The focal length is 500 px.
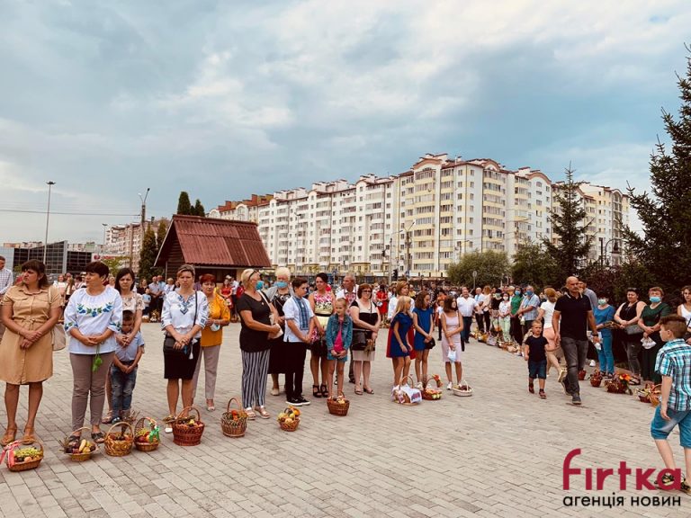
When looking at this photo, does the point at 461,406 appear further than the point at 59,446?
Yes

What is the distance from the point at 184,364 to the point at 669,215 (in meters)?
12.7

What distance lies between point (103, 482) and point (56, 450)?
1289 mm

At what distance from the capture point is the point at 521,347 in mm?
15531

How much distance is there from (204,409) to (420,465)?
372 centimetres

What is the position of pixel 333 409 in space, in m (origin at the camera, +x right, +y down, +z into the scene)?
(-0.18, 2.25, 7.49)

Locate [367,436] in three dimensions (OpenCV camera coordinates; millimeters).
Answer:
(283, 2285, 6461)

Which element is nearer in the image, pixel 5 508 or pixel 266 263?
pixel 5 508

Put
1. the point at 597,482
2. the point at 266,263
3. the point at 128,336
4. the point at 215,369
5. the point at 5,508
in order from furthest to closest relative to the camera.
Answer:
the point at 266,263 > the point at 215,369 > the point at 128,336 > the point at 597,482 > the point at 5,508

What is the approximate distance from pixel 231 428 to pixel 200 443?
408 millimetres

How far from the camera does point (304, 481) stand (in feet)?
16.0

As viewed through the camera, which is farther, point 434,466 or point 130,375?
point 130,375

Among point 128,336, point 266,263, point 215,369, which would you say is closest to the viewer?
point 128,336

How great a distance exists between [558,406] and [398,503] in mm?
5335

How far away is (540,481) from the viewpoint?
502 centimetres

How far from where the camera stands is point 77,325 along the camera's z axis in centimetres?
561

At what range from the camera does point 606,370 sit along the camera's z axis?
11.4 m

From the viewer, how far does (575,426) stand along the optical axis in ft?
23.9

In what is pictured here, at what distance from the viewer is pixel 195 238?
28.6 meters

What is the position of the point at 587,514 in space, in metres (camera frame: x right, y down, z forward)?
(2.06, 2.18, 4.29)

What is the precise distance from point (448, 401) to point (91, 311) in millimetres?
5940

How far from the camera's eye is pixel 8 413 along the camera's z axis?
5.62 m

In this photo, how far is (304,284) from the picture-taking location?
8.00 metres
